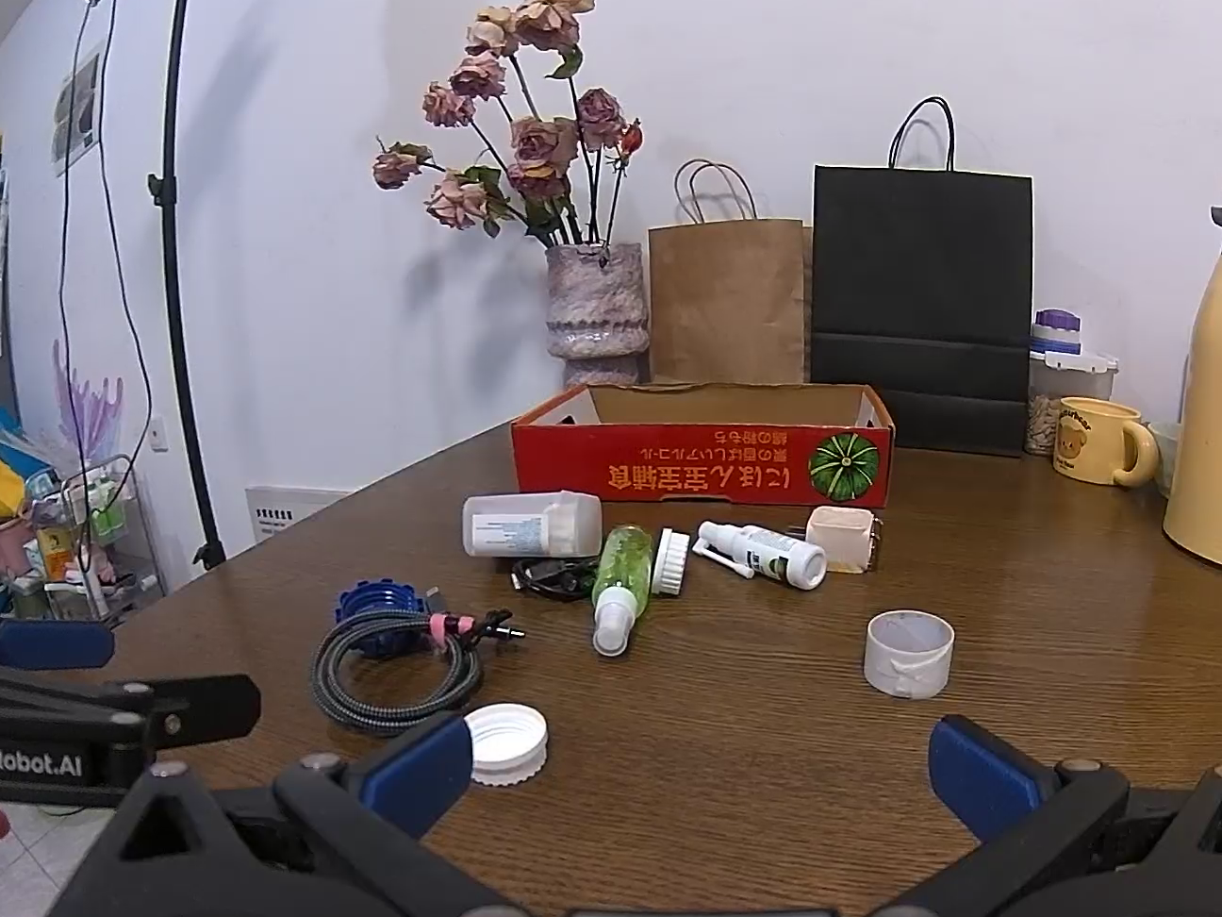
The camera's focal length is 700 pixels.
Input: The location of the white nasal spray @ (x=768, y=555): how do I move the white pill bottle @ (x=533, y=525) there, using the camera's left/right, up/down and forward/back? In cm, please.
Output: 15.3 cm to the right, 2.0 cm down, 0.2 cm back
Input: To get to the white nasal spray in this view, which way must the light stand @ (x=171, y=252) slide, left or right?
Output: right
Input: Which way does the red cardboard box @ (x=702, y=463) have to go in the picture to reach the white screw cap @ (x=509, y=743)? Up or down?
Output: down
